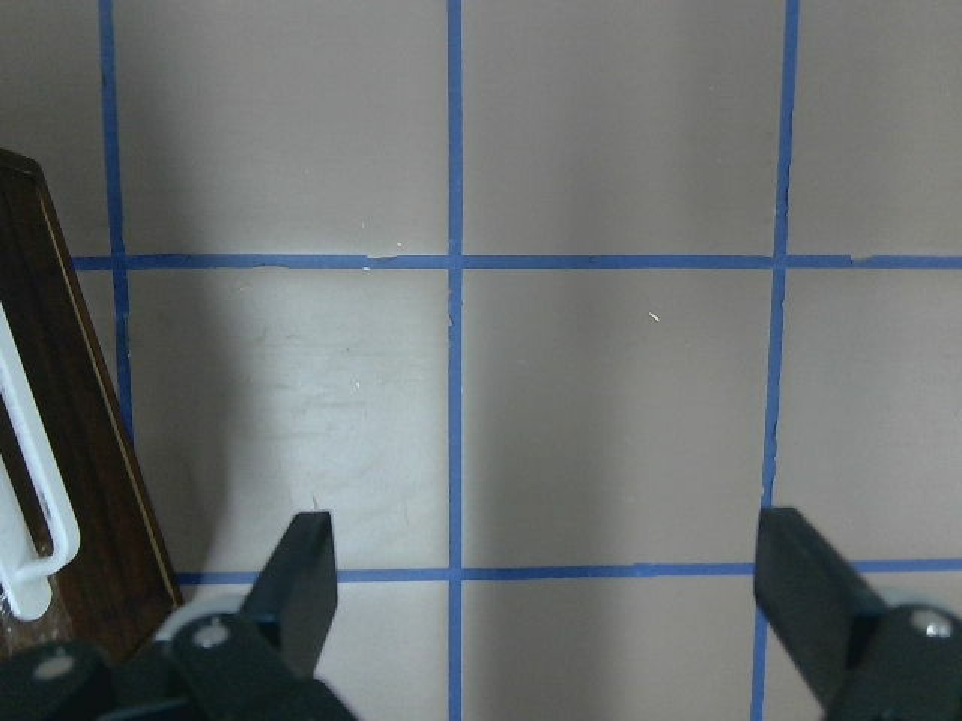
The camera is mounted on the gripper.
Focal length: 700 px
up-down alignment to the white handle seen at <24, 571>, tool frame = 103 mm down.
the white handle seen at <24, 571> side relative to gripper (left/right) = Left.
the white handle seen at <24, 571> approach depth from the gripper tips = 163 mm.
